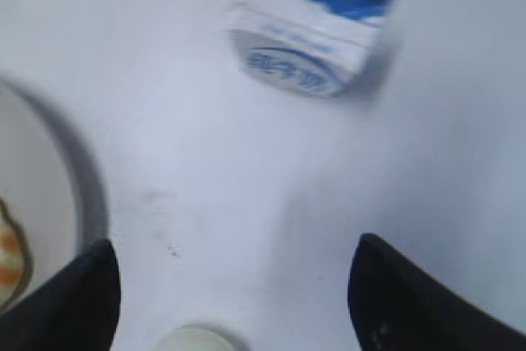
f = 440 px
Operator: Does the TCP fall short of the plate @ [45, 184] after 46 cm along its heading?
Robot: No.
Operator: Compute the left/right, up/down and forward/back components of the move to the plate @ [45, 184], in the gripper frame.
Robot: Left 13.1 cm, down 5.8 cm and forward 18.7 cm.
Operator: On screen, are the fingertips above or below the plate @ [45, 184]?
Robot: Below.
